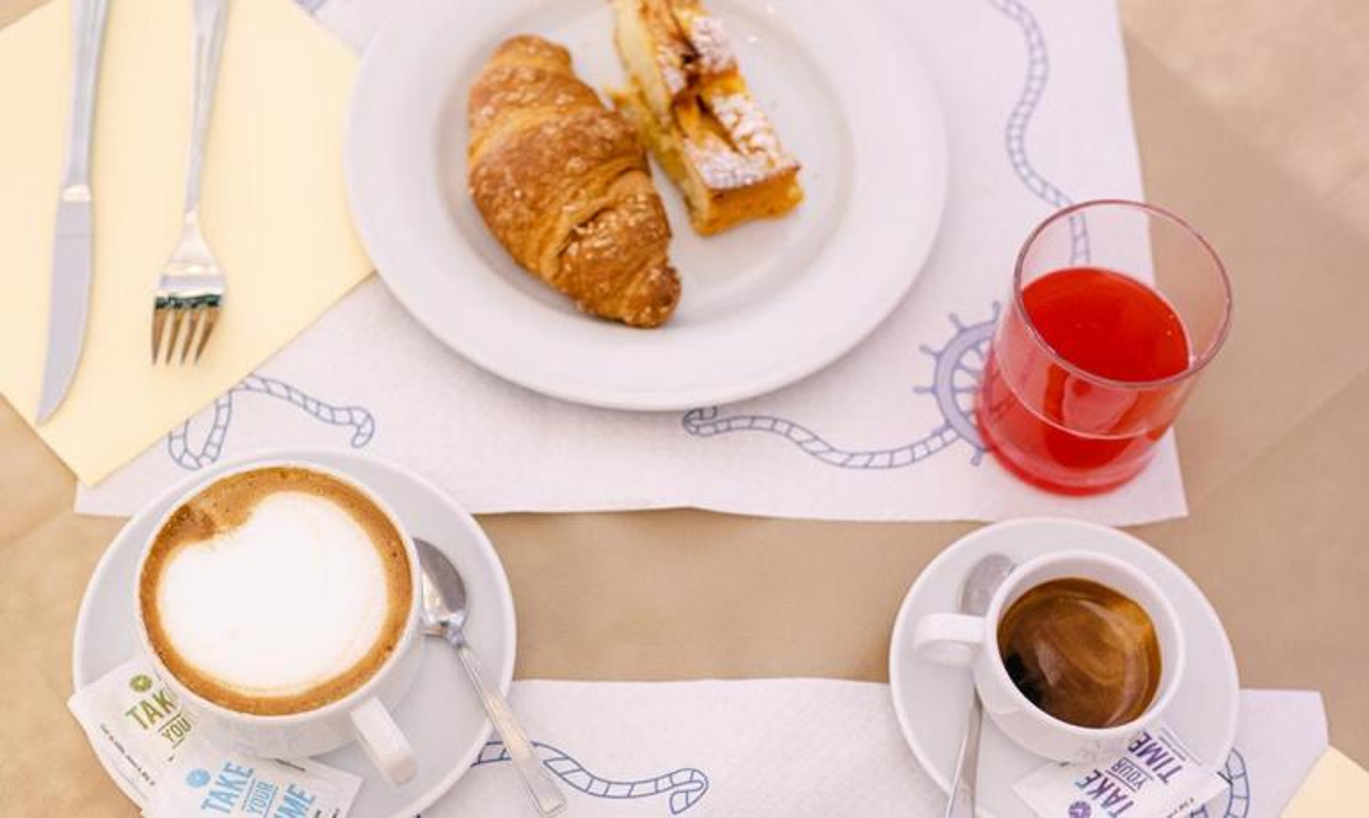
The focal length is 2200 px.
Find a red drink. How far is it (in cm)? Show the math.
Position in the image: (1099, 345)
Endpoints: (1032, 481), (1163, 210)
Size in the image = sqrt((1163 - 1032)^2 + (481 - 210)^2) = 301 px
Physical size: about 10.0 cm
Depth = focal length * physical size / size in the image = 2200 * 10.0 / 301 = 73.1 cm
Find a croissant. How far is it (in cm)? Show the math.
Position in the image: (568, 185)
Endpoints: (496, 50), (649, 324)
Size in the image = sqrt((649 - 496)^2 + (324 - 50)^2) = 314 px
Physical size: about 10.8 cm
Depth = focal length * physical size / size in the image = 2200 * 10.8 / 314 = 75.7 cm
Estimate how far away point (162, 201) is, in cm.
76.5
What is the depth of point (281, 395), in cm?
74.1
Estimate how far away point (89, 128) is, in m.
0.771
